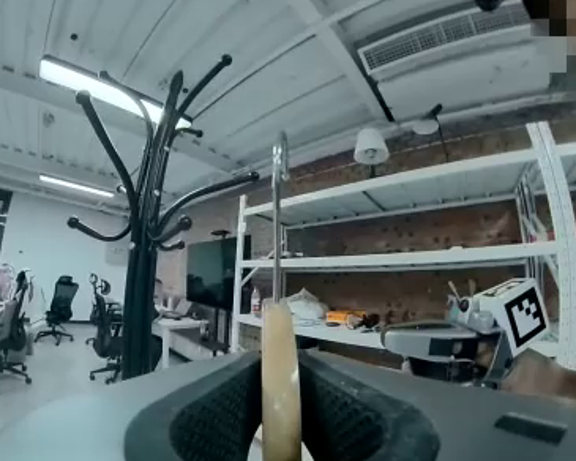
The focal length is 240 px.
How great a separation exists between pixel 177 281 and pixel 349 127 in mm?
3395

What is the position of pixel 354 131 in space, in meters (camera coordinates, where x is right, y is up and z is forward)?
(0.626, 0.923, 2.125)

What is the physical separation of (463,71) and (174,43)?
6.414ft

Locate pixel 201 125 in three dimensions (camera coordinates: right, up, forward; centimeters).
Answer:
(-92.3, 114.8, 236.3)

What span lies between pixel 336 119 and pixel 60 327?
552.5cm

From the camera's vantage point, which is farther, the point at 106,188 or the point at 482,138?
the point at 106,188

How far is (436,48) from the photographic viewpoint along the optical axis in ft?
3.577

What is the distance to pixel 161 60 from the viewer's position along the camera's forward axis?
58.18 inches

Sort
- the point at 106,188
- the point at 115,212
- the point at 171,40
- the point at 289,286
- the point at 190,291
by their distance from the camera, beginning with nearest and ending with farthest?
the point at 171,40
the point at 289,286
the point at 190,291
the point at 106,188
the point at 115,212

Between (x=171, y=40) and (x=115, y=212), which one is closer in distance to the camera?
(x=171, y=40)

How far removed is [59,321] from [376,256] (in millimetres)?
4739

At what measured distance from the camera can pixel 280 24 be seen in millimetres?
1288

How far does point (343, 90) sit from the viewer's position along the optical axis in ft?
6.161

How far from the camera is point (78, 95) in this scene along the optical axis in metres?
0.216

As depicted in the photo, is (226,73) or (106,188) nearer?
(226,73)

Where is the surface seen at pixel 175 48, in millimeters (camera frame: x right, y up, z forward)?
(-793, 1352, 1394)

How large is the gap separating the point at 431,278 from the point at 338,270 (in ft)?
2.446

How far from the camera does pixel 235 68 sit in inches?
64.72

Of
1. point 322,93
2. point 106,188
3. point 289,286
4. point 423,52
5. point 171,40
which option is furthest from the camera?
point 106,188

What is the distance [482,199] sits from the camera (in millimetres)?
1395

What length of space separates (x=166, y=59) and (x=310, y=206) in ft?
5.220

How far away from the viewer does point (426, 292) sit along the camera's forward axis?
156.1 cm

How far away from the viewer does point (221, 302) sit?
227.9 cm
